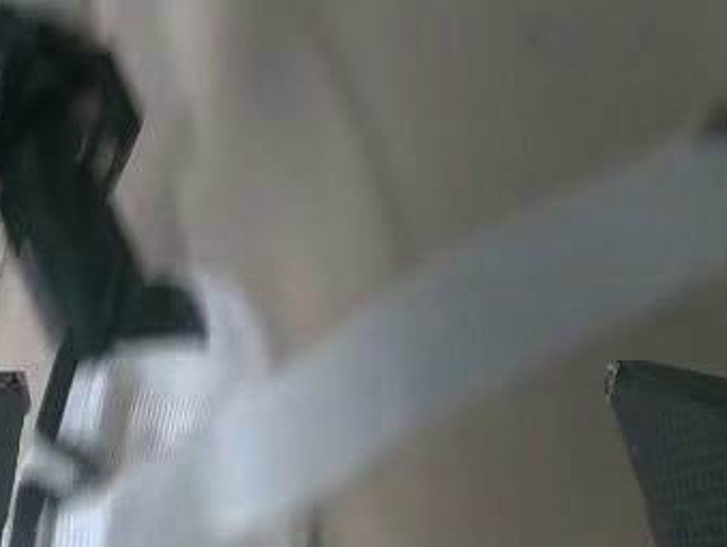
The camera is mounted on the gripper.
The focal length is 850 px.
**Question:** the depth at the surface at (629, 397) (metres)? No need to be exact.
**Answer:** 0.10

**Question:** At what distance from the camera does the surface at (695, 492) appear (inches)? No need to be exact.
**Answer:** 3

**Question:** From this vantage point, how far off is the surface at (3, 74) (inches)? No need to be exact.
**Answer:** 8

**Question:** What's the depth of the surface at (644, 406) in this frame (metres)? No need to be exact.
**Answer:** 0.10

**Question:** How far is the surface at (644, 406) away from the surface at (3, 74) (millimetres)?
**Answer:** 180

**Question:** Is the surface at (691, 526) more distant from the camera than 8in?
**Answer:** No.

